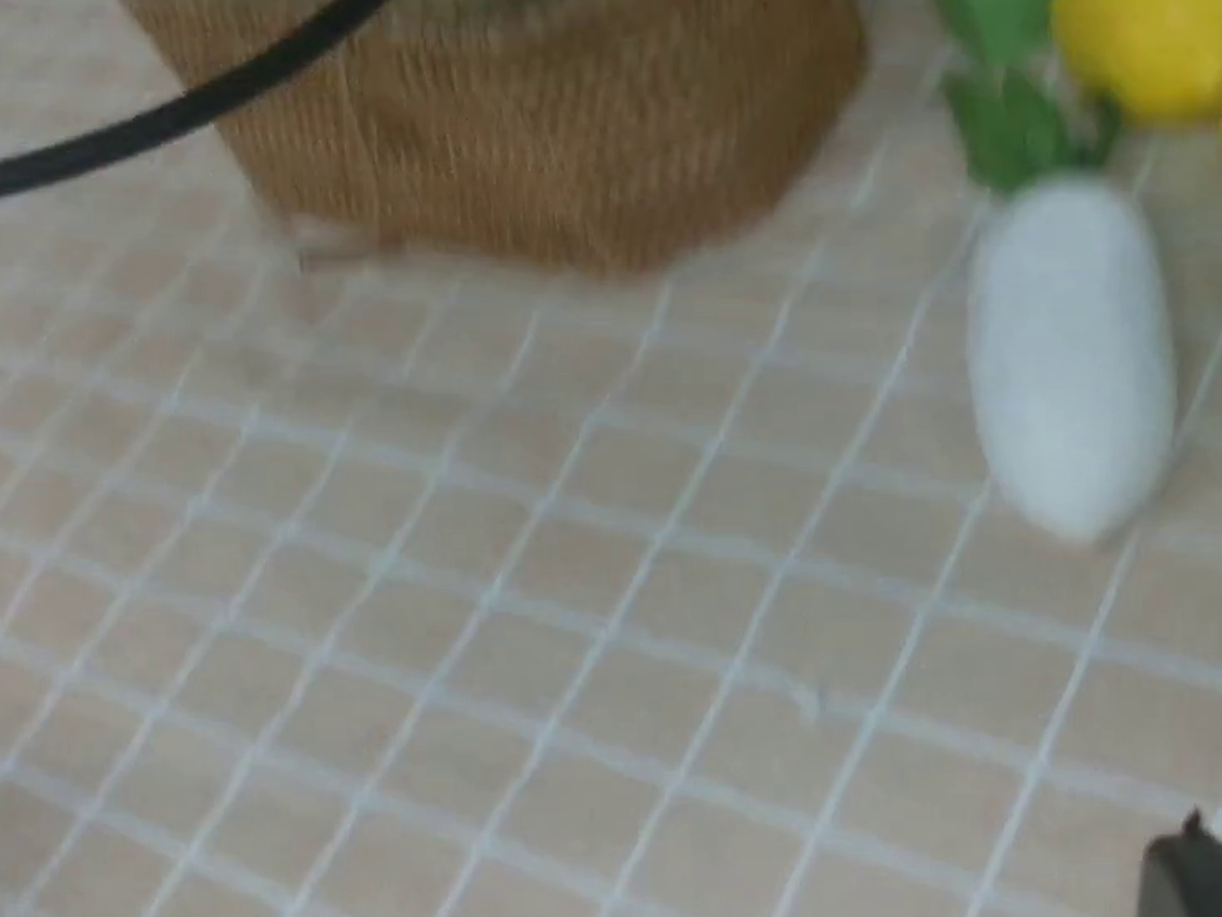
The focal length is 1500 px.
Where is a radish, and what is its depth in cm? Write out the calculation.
Location: (1066, 295)
Endpoints: (973, 255), (1152, 240)
Apparent size = sqrt((1152 - 973)**2 + (255 - 240)**2) = 180 px
Physical size ~ 5.1 cm
Distance from the camera = focal length * physical size / apparent size = 1500 * 5.1 / 180 = 42.5 cm
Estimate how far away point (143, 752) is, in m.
0.52
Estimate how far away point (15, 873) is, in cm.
50.9
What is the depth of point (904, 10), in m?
0.59
